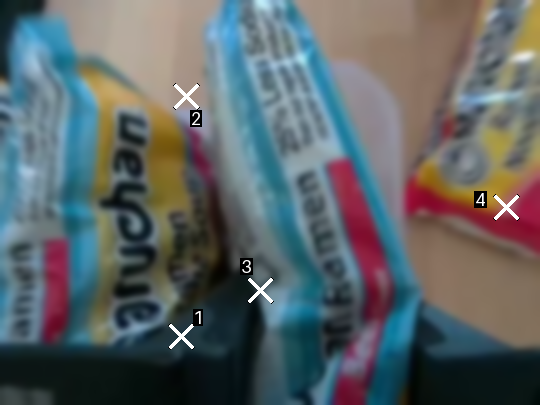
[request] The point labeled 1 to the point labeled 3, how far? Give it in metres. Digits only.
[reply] 0.023
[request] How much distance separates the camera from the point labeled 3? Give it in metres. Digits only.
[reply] 0.079
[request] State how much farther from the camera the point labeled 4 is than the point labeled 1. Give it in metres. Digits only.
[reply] 0.089
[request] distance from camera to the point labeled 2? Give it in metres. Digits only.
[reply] 0.216
